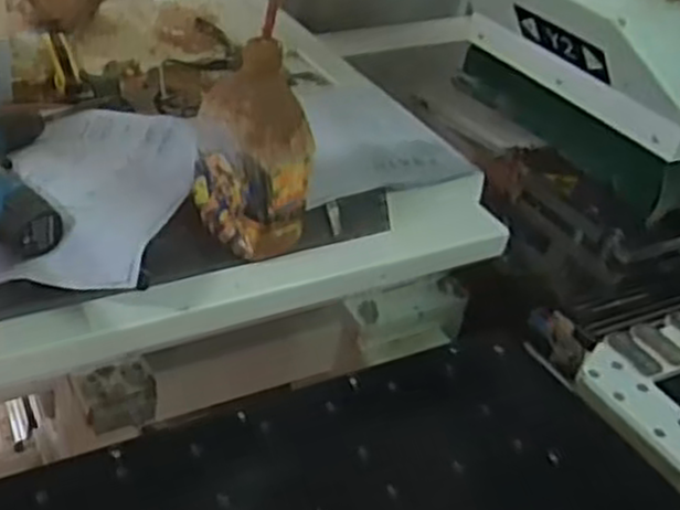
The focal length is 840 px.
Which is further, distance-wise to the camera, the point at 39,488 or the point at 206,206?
the point at 206,206

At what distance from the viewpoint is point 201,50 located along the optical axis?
1.091 m

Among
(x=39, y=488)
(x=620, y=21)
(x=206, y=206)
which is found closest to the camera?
(x=39, y=488)

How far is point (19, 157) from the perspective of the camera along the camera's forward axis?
799 mm

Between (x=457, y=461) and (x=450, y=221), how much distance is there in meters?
0.229

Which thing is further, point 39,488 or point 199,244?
point 199,244

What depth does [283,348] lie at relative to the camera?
1.241 meters

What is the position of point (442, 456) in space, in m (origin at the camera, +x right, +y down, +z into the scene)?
(0.086, 0.180, 0.814)

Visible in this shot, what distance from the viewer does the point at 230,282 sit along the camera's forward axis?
2.439 feet

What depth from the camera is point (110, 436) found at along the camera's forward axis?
104.7cm

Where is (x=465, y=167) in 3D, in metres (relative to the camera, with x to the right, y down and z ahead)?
(0.133, -0.099, 0.960)

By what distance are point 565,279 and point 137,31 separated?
0.656m

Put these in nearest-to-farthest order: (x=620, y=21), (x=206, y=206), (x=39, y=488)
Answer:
(x=39, y=488) → (x=206, y=206) → (x=620, y=21)

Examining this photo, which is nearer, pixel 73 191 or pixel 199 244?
pixel 73 191

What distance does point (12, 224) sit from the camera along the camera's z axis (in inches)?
26.07

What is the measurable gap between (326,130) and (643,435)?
429 mm

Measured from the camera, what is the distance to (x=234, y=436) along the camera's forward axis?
78.3 centimetres

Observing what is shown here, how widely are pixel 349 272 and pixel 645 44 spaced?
378 millimetres

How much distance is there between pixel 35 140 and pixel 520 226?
65.9 cm

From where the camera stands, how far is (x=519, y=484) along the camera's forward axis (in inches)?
31.67

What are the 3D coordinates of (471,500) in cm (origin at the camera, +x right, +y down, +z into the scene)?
(10.7, 20.9, 78.2)

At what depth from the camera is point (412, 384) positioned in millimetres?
883

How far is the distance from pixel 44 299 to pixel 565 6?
2.091 feet
